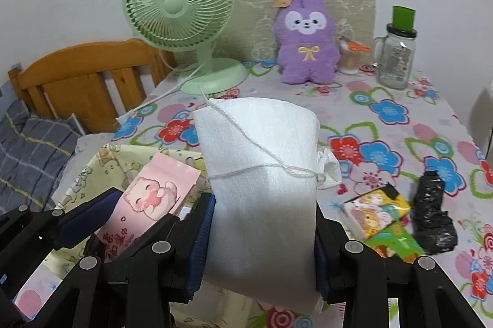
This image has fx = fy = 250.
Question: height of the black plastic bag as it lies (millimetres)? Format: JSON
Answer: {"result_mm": 40}

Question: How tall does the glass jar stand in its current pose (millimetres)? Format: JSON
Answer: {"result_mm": 127}

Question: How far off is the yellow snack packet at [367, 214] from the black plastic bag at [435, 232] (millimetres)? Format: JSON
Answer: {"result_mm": 84}

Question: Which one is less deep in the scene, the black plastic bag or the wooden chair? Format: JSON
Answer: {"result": "black plastic bag"}

